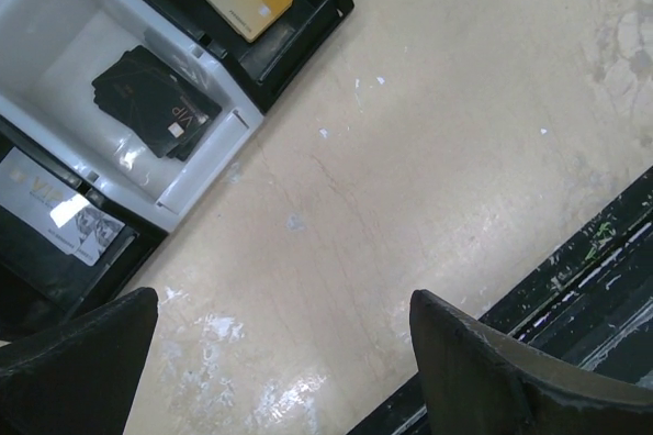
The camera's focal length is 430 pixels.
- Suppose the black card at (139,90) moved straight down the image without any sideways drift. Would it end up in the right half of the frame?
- No.
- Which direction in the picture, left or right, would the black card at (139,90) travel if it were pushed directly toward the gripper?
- Right.
